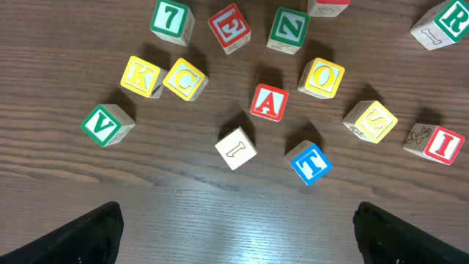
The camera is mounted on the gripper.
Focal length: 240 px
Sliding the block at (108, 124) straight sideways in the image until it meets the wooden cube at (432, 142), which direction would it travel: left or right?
right
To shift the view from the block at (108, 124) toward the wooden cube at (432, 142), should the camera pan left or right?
right
